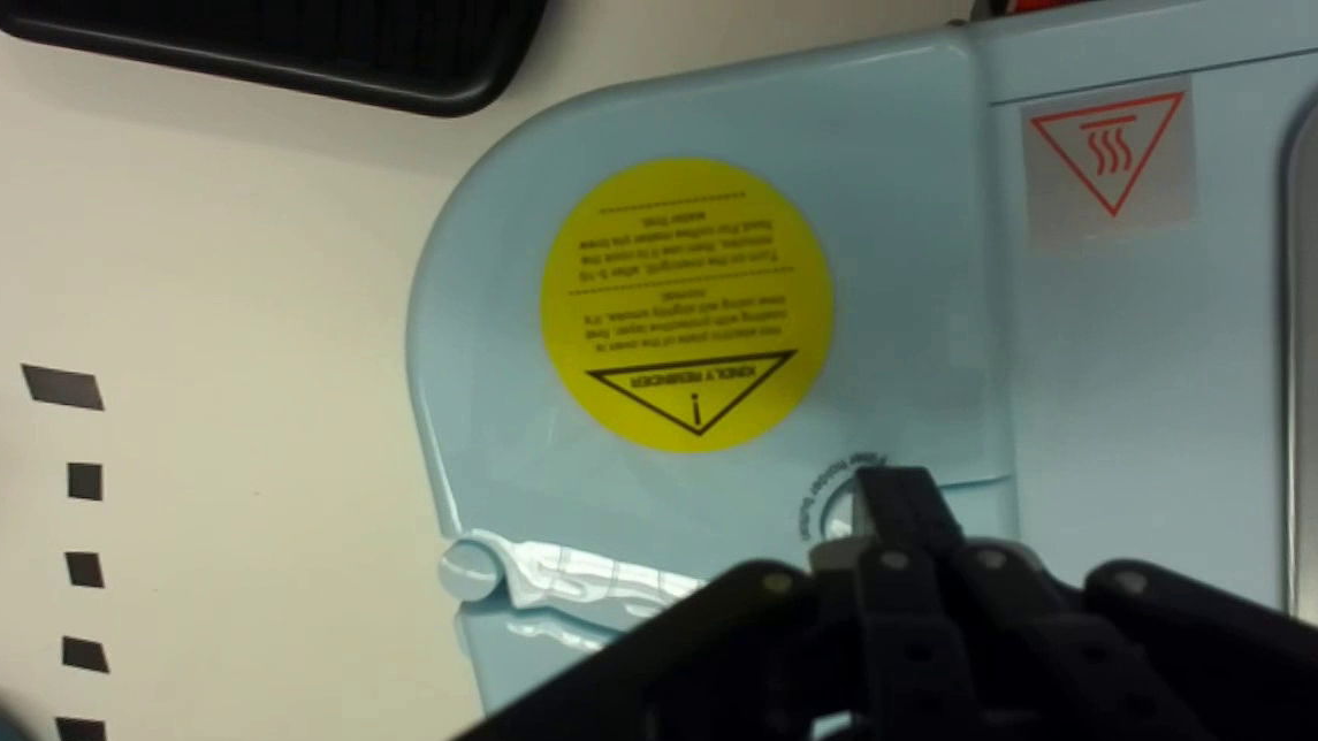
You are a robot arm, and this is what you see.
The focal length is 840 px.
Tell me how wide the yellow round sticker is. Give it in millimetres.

I'd put it at 64 millimeters.

